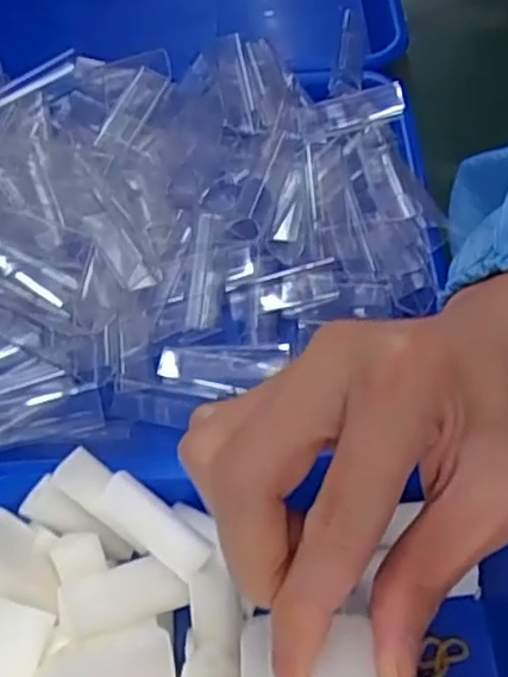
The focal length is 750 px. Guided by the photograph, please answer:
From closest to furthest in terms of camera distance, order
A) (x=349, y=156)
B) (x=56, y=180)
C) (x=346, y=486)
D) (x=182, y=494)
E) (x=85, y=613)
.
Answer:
(x=346, y=486), (x=85, y=613), (x=182, y=494), (x=56, y=180), (x=349, y=156)

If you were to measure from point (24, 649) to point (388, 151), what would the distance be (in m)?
0.279

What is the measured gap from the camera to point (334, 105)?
0.377 metres

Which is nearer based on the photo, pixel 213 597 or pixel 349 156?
pixel 213 597

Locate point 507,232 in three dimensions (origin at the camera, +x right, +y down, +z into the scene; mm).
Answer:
(98, -41, 289)

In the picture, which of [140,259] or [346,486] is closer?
[346,486]

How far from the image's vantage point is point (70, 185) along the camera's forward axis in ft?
1.168

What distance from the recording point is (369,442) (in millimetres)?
196

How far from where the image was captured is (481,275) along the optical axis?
11.23 inches

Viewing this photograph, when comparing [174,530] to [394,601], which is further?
[174,530]

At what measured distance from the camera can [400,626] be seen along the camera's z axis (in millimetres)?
202

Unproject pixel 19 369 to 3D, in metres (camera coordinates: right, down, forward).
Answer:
(-0.106, 0.014, 0.344)

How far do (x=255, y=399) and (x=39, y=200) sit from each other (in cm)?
19.2

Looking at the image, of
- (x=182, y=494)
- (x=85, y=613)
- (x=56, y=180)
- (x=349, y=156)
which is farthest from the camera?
(x=349, y=156)

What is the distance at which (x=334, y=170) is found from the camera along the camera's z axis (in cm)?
39.1

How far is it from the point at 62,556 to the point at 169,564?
0.040 m

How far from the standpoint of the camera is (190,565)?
0.275 m

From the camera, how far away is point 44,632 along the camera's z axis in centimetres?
27.7

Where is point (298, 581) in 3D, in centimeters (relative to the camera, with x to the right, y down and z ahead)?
(1.1, 6.1, 19.5)

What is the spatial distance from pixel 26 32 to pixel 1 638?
0.490 metres

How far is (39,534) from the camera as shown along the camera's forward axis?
0.289 metres

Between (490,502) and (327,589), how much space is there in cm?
5.4

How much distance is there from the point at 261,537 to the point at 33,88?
29.8 cm
